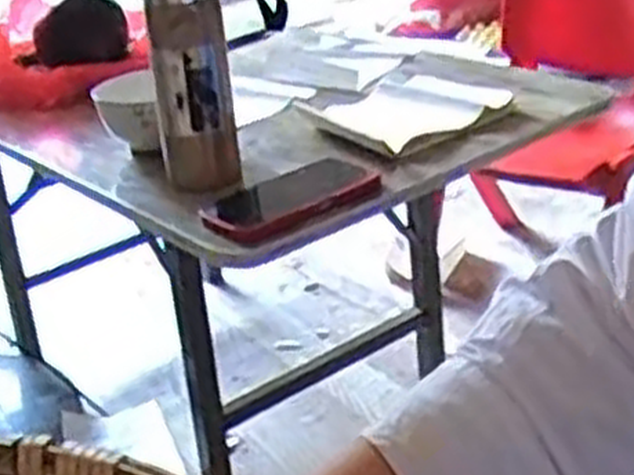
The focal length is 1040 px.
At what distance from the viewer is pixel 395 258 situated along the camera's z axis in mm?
1795

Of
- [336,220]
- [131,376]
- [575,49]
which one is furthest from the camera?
[131,376]

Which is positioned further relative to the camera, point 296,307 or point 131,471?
point 296,307

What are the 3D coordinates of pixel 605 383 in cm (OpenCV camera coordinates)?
(12.1, 6.1, 45.0)

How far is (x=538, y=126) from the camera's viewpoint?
1.116 m

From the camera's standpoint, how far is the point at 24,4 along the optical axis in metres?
1.301

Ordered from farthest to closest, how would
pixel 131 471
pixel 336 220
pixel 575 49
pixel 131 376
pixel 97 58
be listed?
pixel 131 376 > pixel 575 49 > pixel 97 58 > pixel 336 220 > pixel 131 471

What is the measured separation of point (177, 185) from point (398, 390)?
1.997 feet

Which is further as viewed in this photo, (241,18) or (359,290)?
(359,290)

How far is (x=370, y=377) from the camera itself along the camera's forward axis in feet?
4.909

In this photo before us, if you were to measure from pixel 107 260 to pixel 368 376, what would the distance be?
0.467m

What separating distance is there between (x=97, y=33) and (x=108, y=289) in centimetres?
45.5

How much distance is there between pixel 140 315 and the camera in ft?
5.744

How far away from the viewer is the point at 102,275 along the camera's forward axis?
1.657 meters

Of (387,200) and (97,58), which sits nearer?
(387,200)

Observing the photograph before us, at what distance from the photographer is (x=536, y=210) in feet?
6.278

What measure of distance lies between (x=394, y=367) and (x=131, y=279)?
1.560 feet

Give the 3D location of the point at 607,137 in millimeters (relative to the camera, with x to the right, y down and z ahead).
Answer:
(421, -146, 1548)

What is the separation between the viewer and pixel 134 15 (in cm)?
144.1

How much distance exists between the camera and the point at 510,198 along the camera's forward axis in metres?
1.893

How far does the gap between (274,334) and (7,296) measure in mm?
422

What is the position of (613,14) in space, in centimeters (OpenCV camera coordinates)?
(44.0, -33.1, 157.3)

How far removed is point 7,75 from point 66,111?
4.24 inches
